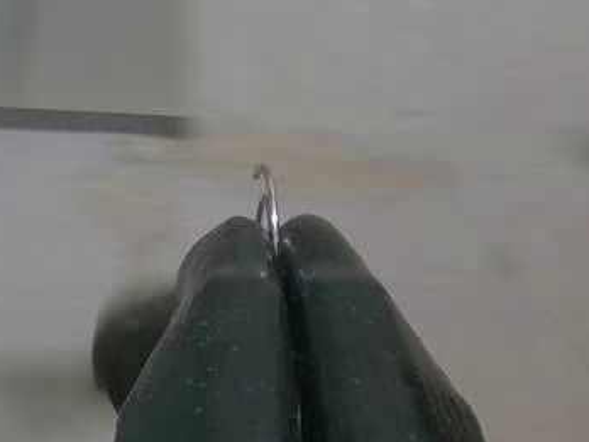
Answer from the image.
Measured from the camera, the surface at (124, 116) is 32.7 centimetres away.
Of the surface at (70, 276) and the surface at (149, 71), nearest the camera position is the surface at (149, 71).
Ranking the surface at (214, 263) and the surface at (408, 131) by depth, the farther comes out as the surface at (408, 131).
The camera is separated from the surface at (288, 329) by 7.4 centimetres.
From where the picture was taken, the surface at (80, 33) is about 31.1 centimetres away.
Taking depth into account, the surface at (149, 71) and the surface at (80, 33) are 3.7 centimetres apart.
